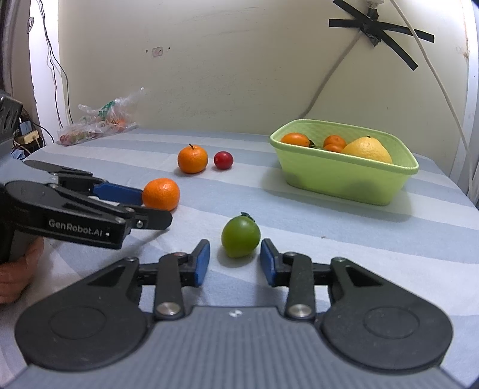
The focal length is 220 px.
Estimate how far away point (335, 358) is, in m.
0.037
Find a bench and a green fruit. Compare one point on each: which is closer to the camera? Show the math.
Bench: pixel (329, 227), depth ≈ 18.7 cm
Green fruit: pixel (240, 237), depth ≈ 14.4 cm
Compare the depths: 14.4 < 18.7
Closer to the camera: green fruit
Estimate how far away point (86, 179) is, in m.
0.181
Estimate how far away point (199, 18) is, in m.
0.396
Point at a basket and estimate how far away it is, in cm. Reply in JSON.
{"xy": [344, 176], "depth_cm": 20.7}
